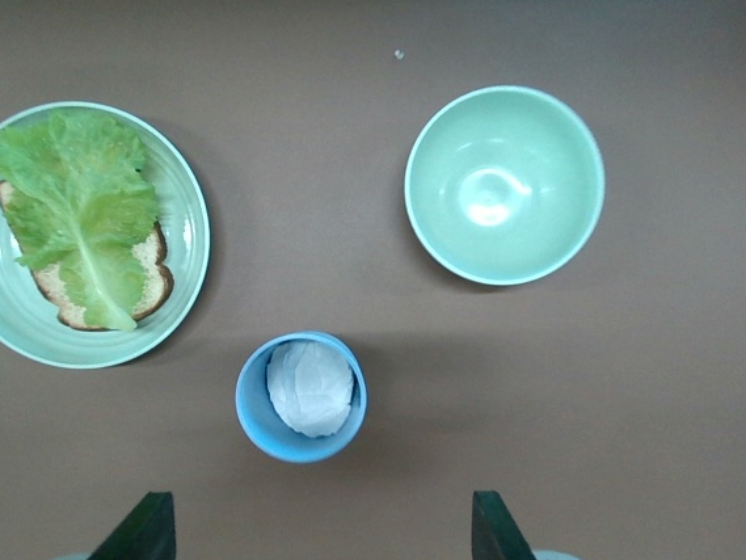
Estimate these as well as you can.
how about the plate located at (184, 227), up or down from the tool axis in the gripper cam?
up
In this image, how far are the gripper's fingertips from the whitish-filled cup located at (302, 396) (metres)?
0.199m
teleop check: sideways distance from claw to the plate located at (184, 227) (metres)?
left by 0.126m
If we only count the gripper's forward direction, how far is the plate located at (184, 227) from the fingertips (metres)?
0.244m
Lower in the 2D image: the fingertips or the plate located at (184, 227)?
the fingertips
